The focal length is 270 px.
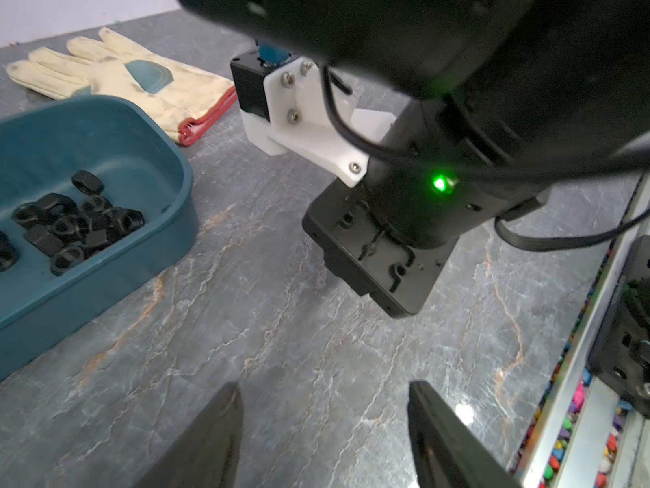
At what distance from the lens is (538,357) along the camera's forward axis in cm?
23.6

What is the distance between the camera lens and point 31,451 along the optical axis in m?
0.167

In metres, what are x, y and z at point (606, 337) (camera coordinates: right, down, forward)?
(0.248, 0.077, 0.246)

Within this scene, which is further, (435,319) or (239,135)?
(239,135)

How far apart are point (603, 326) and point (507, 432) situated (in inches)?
5.69

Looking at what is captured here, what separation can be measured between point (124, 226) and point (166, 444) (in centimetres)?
16.3

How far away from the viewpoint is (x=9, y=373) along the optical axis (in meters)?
0.177

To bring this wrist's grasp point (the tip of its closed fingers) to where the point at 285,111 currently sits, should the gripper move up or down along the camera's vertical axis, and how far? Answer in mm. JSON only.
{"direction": "up", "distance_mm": 109}

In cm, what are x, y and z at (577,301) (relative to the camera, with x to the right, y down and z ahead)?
(24.5, 5.2, 26.9)

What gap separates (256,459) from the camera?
17.9 cm

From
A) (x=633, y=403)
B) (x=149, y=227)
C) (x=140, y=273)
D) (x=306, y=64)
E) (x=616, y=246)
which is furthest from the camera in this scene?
(x=616, y=246)

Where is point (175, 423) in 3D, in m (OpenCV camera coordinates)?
(-0.100, 0.112, 0.183)

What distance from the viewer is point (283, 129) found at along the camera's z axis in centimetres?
13.4

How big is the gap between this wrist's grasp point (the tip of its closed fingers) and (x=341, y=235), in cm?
5.7

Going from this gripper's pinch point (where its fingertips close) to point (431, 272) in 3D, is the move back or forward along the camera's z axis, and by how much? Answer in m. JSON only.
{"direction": "forward", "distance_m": 0.025}

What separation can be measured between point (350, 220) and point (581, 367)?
0.265 metres

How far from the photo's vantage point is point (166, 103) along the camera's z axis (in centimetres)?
32.1

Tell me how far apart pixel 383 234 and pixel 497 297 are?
0.202 m

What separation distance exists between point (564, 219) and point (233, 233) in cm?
37.2

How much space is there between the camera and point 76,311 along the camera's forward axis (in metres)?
0.182

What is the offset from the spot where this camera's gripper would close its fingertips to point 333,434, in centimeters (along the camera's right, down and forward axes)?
(0.7, 7.4, 9.5)

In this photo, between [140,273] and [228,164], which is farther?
[228,164]

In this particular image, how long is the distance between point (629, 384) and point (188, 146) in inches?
18.33

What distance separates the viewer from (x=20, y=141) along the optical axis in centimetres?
21.8

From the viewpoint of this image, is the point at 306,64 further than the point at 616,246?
No

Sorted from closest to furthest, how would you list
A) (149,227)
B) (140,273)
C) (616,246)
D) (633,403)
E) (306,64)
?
(306,64) < (149,227) < (140,273) < (633,403) < (616,246)

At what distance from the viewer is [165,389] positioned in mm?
192
